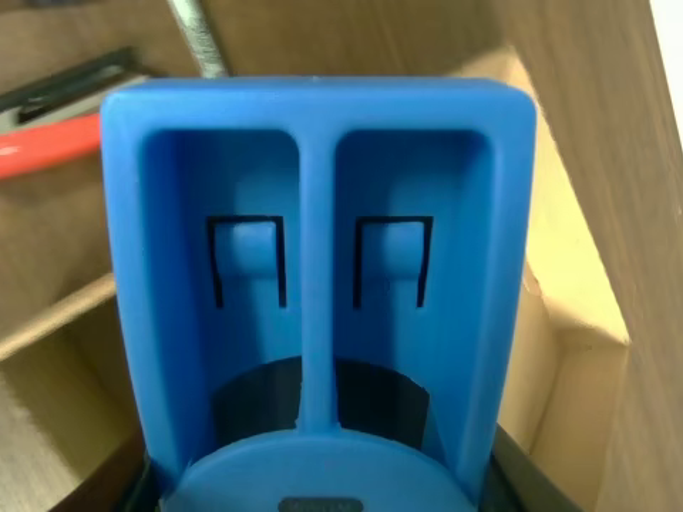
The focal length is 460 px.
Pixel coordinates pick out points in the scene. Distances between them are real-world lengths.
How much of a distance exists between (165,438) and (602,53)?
0.419m

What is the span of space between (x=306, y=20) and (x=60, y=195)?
17.4 cm

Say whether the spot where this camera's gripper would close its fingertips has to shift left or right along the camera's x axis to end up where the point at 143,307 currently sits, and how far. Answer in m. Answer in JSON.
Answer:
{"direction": "left", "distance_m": 0.023}

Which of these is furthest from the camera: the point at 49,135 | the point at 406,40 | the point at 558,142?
the point at 558,142

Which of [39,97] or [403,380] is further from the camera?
[39,97]

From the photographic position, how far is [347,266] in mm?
73

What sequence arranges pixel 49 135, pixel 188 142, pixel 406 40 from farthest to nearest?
pixel 406 40 → pixel 49 135 → pixel 188 142

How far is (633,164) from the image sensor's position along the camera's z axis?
0.385m

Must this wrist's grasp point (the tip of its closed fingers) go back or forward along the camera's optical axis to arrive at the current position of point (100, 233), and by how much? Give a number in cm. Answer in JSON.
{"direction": "forward", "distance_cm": 14.9}

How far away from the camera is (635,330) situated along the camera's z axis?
39.7 centimetres

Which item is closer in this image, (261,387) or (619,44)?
(261,387)

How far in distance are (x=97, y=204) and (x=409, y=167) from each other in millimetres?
225

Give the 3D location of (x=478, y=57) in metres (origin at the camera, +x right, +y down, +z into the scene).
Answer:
(0.096, -0.139, 0.325)

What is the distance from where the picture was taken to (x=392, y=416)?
7.8 centimetres

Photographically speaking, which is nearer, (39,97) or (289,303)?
(289,303)

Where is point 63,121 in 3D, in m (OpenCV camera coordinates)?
(-0.136, -0.066, 0.218)

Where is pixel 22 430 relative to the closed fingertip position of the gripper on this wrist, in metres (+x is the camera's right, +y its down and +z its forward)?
(-0.165, 0.058, 0.140)

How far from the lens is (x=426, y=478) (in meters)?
0.068

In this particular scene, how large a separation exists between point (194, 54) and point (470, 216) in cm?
24.1

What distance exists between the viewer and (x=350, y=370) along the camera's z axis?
0.257ft

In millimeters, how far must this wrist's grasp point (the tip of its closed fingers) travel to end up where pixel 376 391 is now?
23

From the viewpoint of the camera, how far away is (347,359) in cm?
7.9

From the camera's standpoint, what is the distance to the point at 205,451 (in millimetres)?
77

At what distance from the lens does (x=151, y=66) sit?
0.248 meters

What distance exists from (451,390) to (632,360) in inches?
15.80

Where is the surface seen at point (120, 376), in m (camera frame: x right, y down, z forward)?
(-0.121, 0.066, 0.247)

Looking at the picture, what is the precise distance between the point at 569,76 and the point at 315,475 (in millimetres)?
378
